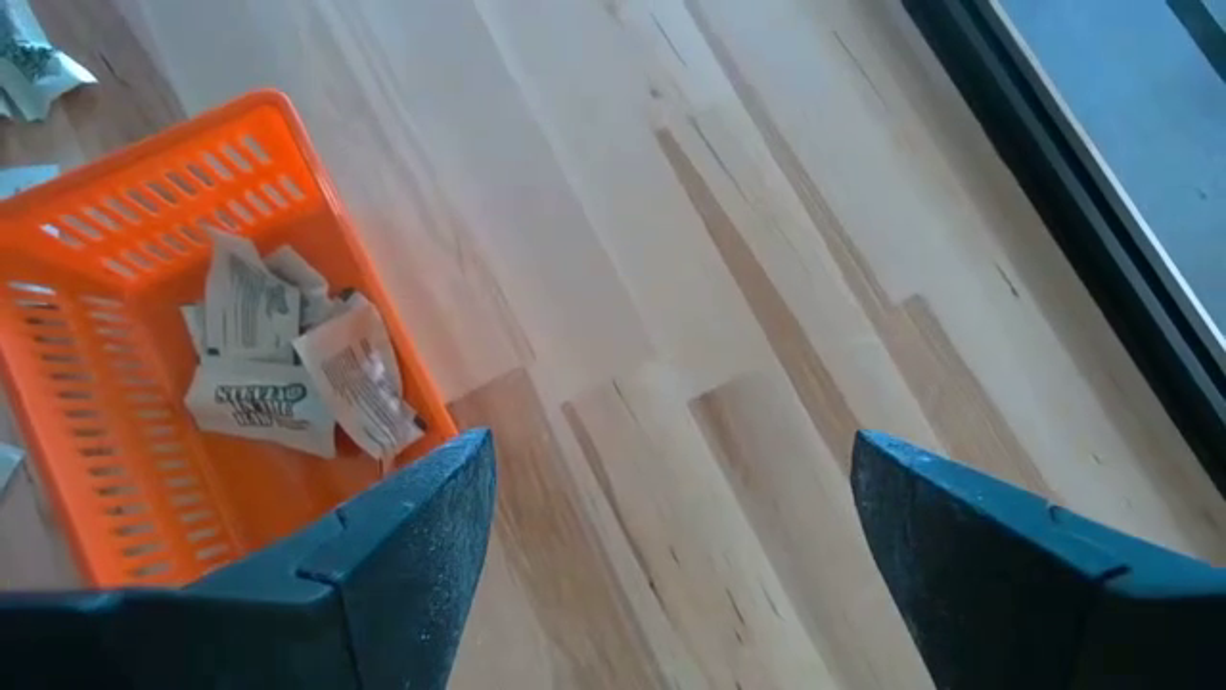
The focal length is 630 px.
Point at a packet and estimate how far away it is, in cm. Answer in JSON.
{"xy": [253, 401], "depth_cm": 23.5}
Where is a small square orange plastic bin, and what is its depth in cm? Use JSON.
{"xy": [177, 497], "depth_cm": 21.5}
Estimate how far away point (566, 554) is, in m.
0.244
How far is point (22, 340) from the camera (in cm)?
19.3
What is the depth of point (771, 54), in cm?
28.9
